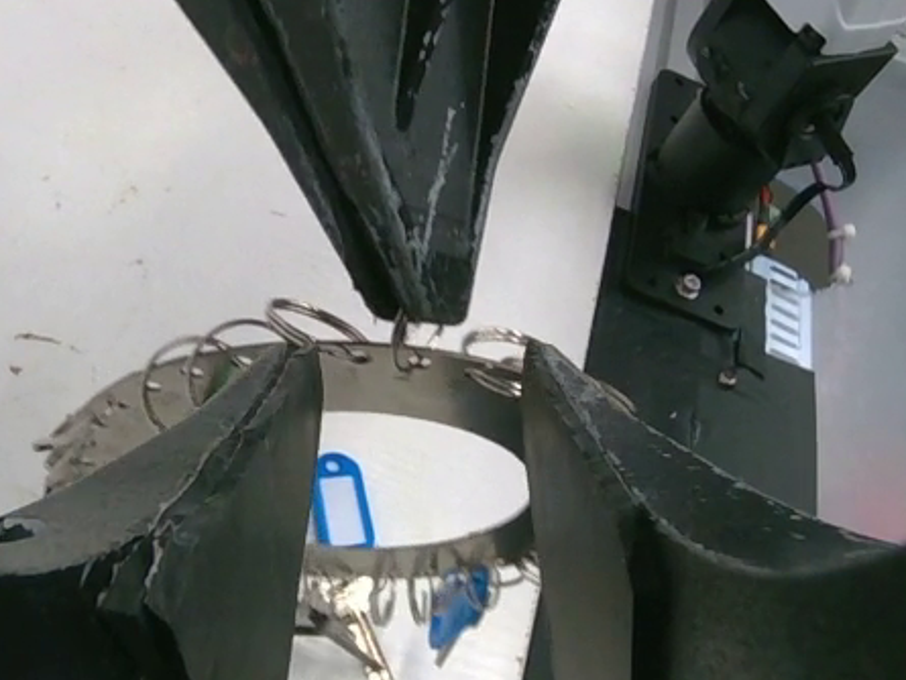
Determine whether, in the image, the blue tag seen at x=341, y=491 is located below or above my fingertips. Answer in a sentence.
In the image, the blue tag seen at x=341, y=491 is below the fingertips.
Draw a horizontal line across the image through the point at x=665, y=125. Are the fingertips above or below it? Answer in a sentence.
In the image, the fingertips are below the point at x=665, y=125.
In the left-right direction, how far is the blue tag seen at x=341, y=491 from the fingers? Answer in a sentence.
The sideways correction needed to align the end effector with the blue tag seen at x=341, y=491 is 35 mm left.
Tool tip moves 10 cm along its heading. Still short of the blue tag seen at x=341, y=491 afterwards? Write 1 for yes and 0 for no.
0
